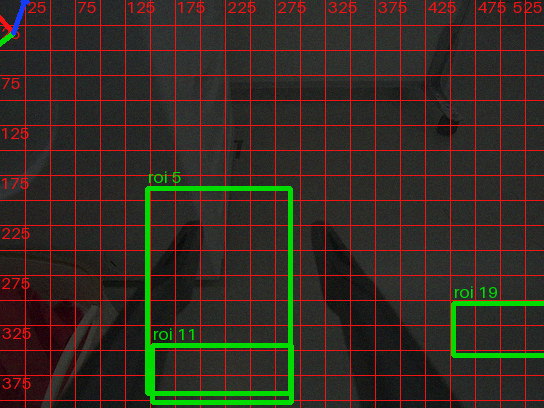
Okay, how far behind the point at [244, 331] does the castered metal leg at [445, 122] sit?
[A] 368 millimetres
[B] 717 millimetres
A
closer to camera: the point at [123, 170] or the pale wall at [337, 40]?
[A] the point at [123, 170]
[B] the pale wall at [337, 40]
A
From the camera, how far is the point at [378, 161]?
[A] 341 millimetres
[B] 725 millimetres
B
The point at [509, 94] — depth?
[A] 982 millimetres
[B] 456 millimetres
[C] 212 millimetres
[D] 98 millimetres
A
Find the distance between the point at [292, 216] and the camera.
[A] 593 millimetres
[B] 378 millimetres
A
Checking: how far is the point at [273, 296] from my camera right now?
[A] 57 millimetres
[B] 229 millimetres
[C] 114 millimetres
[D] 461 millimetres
D
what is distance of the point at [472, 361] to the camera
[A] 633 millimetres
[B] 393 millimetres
B
